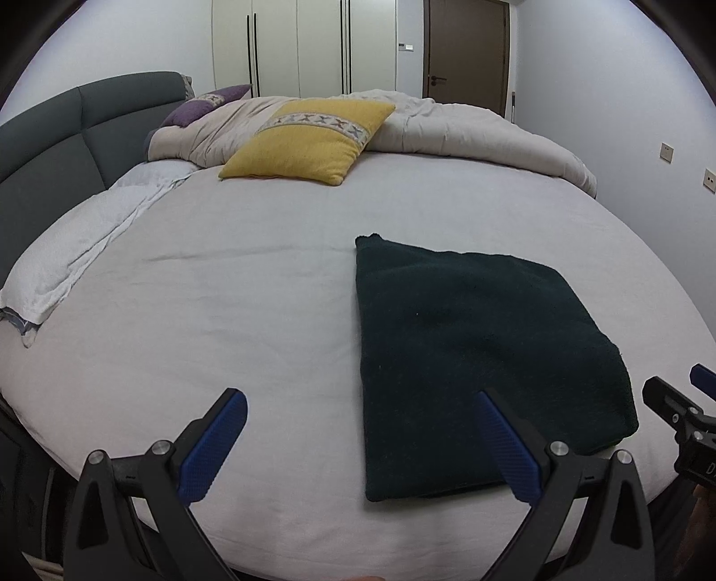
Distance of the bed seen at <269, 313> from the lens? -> 27.9 cm
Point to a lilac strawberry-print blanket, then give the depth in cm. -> not in this picture
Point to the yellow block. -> yellow block not visible
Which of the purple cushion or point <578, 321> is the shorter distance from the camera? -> point <578, 321>
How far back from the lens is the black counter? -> not in frame
